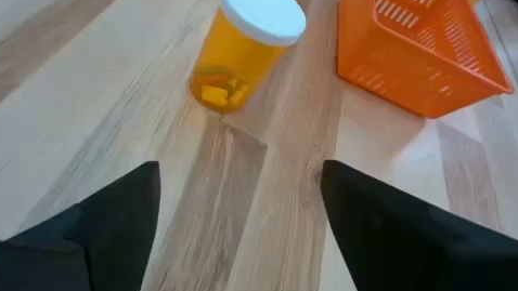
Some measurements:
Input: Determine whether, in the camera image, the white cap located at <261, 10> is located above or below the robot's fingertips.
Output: above
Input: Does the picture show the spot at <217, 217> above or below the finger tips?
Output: below
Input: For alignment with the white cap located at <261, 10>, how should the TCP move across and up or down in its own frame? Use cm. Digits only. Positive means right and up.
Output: 1, 5
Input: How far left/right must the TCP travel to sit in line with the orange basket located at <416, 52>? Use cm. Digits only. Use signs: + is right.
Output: 13
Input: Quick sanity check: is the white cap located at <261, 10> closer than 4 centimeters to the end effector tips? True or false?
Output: false
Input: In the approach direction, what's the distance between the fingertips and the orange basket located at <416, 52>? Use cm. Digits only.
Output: 14
